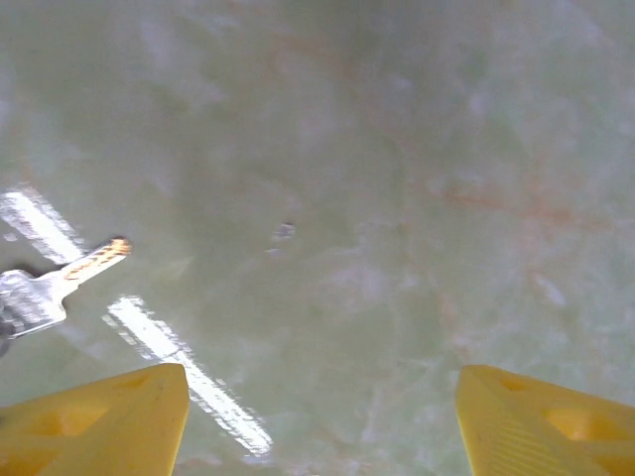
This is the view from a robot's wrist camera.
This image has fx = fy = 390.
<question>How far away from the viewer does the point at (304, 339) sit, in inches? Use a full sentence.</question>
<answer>Seen from the camera, the point at (304, 339) lies at a depth of 6.7 in.</answer>
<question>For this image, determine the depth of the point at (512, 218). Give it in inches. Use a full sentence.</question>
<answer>The depth of the point at (512, 218) is 7.2 in.</answer>
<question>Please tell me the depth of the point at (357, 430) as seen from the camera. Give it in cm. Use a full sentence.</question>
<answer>The range from the camera to the point at (357, 430) is 19.2 cm.</answer>
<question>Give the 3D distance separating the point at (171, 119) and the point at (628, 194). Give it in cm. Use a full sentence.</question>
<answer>Measured in 3D, the distance from the point at (171, 119) to the point at (628, 194) is 22.2 cm.</answer>
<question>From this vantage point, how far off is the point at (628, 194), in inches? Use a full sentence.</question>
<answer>Seen from the camera, the point at (628, 194) lies at a depth of 7.9 in.</answer>
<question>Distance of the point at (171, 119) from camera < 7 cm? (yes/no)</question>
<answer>no</answer>
